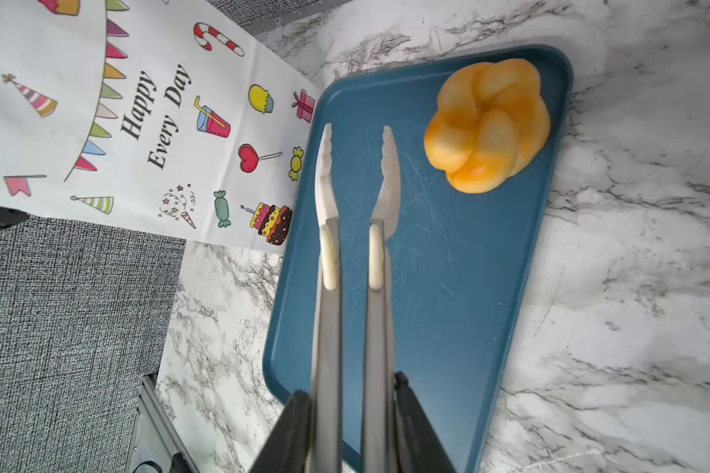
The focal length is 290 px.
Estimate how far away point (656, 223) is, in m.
0.180
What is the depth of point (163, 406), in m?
0.593
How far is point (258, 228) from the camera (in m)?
0.354
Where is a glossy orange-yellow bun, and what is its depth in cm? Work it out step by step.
Pixel: (487, 129)
Edges: (471, 65), (499, 184)
Size in the image = sqrt((499 - 471)^2 + (184 - 65)^2) = 122 px
Real size ≈ 9.5 cm
Distance = focal length * real size / size in the image = 290 * 9.5 / 122 = 22.6 cm
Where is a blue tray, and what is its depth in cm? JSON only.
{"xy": [462, 242], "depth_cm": 24.9}
